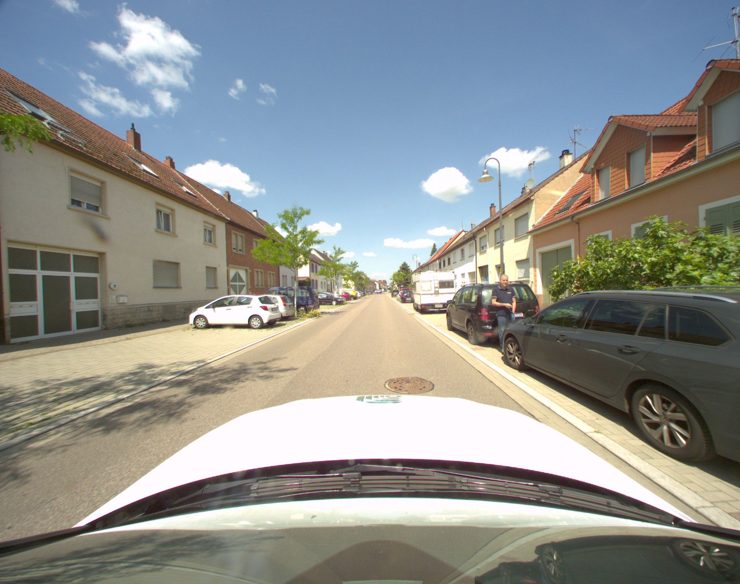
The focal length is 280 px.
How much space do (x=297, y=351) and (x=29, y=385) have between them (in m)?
4.75

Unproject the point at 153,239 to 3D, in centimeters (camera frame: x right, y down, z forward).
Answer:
(-1174, -268, 1467)

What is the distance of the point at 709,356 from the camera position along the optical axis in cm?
219

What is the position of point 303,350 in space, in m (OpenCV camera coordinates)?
(-1.90, 1.57, 7.36)

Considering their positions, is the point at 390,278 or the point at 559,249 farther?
the point at 390,278

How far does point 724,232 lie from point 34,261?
21.3 meters

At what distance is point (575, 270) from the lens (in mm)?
7420

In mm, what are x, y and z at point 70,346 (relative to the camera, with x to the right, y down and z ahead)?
(-9565, 1729, 8681)

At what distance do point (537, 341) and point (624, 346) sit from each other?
1484mm

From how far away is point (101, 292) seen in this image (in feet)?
39.4

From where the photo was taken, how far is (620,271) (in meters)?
6.87

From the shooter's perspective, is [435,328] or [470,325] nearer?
[470,325]

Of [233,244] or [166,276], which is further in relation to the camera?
[233,244]

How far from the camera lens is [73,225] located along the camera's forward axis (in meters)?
10.8

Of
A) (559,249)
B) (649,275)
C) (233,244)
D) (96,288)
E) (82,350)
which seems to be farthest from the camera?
(233,244)

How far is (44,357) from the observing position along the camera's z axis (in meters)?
6.90

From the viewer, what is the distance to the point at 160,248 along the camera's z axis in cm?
1511

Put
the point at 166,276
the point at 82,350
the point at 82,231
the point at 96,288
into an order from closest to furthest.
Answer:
the point at 82,350 < the point at 82,231 < the point at 96,288 < the point at 166,276

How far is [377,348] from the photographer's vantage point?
729 cm

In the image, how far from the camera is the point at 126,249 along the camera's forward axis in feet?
42.8

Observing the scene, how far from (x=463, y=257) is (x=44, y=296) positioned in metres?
31.6

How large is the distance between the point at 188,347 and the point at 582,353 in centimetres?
941

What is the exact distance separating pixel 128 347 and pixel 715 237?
16.9 m
